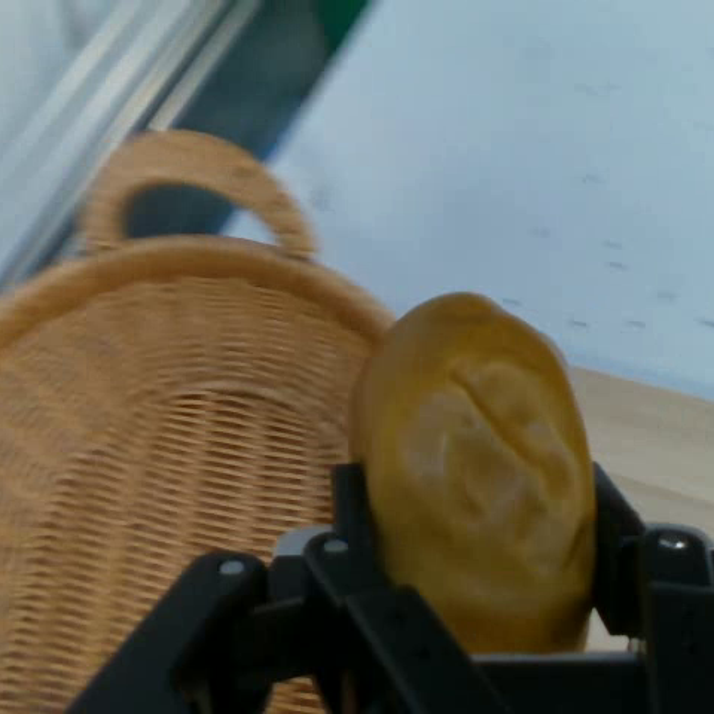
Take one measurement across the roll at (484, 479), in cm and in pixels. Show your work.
Physical size ≈ 4.0 cm
Endpoints: (373, 514), (587, 447)
Size in pixels = √((587 − 373)² + (514 − 447)²) = 224 px
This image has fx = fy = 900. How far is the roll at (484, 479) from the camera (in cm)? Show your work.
Depth = focal length × physical size / size in pixels = 900 × 4.0 / 224 = 16.1 cm
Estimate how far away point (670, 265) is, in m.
0.44
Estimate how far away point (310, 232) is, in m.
0.38
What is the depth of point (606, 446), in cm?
39.5
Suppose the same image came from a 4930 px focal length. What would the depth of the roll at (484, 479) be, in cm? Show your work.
Depth = focal length × physical size / size in pixels = 4930 × 4.0 / 224 = 88.0 cm
